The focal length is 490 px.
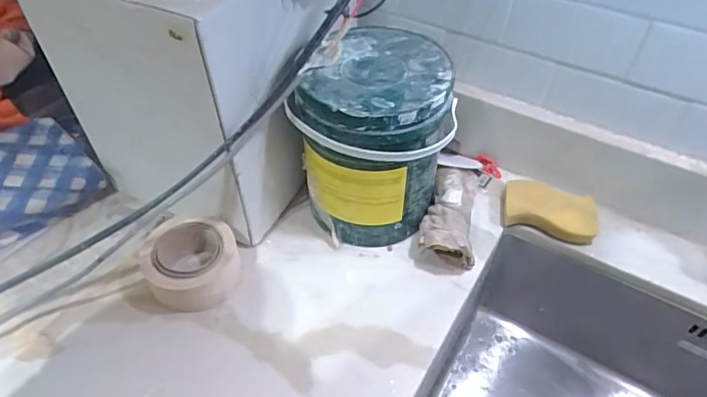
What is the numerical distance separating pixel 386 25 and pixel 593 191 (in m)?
0.363

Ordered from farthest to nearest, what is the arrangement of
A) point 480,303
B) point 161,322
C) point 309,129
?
point 480,303
point 161,322
point 309,129

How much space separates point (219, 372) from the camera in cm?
50.7

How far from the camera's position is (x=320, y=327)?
0.546 m

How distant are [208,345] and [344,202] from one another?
217 millimetres

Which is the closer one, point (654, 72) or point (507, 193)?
point (654, 72)

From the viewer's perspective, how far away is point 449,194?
2.013 ft

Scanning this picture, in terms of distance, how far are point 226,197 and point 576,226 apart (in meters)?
0.436

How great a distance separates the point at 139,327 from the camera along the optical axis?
54.5 centimetres

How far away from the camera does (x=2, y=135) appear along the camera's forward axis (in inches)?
25.05

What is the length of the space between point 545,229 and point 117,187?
57.9 cm

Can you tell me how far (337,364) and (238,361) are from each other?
105mm

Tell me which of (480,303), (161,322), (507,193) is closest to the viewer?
(161,322)

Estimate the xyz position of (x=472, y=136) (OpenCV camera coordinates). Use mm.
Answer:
(171, -89, 701)

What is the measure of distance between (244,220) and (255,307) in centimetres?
10.4

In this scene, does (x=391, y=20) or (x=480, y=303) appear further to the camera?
(x=480, y=303)

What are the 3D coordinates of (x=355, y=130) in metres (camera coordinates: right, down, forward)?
(0.002, -0.068, 0.483)

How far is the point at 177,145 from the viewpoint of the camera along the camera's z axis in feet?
1.877

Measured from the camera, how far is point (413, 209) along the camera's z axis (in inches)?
23.53

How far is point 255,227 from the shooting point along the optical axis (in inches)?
23.98

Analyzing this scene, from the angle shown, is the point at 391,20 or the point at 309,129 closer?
the point at 309,129

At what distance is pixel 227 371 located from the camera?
0.507m

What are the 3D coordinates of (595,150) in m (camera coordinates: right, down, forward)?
(0.313, -0.062, 0.630)
